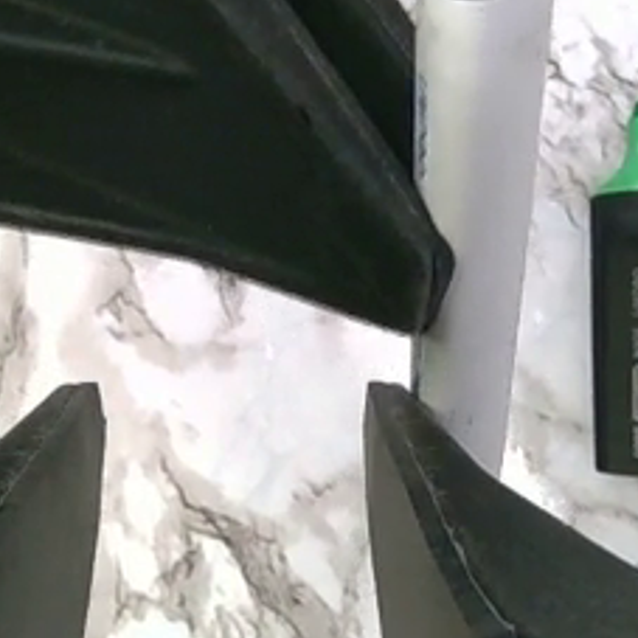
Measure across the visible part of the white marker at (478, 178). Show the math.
True size ≈ 1.2 cm
Edge pixels: (415, 174), (533, 183)
Size in the image = √((533 - 415)² + (183 - 174)²) = 118 px
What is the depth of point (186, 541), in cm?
35.4
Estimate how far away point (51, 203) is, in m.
0.13
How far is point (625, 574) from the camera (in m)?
0.08
